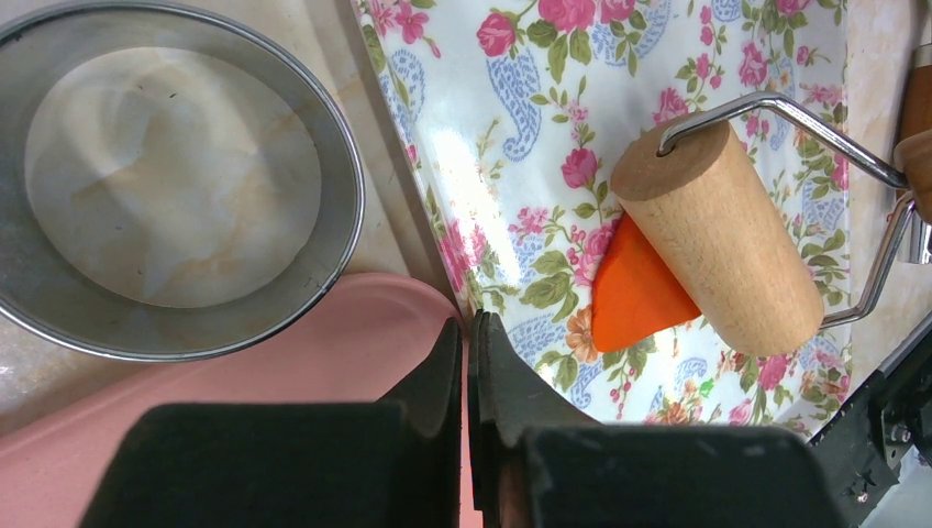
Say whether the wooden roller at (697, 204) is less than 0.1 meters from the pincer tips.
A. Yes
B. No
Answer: A
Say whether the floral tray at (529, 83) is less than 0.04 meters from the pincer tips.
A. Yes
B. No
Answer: B
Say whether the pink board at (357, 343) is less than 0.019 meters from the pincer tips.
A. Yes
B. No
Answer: B
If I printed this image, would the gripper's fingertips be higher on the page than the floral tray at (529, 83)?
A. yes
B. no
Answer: B
